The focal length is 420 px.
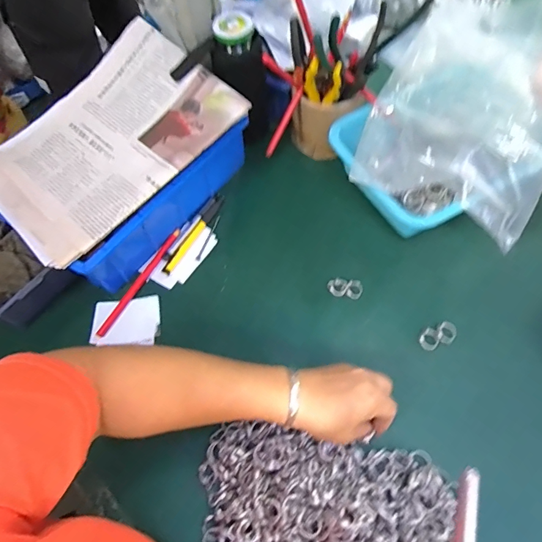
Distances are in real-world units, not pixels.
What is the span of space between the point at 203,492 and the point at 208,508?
1.6cm

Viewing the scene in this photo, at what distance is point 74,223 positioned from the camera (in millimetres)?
461

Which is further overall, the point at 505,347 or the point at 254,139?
the point at 254,139

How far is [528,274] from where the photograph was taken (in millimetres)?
503

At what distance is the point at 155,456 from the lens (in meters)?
0.43

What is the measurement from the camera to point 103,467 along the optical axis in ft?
1.42

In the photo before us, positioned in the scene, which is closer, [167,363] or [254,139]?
[167,363]

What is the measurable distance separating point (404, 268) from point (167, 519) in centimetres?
37.5

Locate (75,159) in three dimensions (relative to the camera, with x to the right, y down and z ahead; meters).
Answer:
(-0.237, -0.135, 0.504)

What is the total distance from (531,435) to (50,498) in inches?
17.95

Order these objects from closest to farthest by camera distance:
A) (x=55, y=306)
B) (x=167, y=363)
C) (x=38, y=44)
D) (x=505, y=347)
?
(x=167, y=363) → (x=505, y=347) → (x=55, y=306) → (x=38, y=44)

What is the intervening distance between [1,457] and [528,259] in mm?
558

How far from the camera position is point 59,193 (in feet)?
1.59

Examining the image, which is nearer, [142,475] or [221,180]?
[142,475]

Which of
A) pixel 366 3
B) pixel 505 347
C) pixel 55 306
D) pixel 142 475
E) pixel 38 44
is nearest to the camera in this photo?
pixel 142 475

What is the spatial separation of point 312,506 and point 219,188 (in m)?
0.41

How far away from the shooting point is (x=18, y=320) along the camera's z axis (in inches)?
19.46

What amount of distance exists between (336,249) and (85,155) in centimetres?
33.1

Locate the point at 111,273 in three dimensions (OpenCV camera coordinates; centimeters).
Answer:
(-20.0, 0.3, 52.0)

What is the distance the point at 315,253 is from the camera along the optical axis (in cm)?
53.7

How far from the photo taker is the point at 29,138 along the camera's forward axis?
0.53 m

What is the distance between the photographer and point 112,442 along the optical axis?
44.2 cm

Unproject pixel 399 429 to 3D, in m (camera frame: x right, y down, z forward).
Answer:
(0.135, 0.167, 0.439)
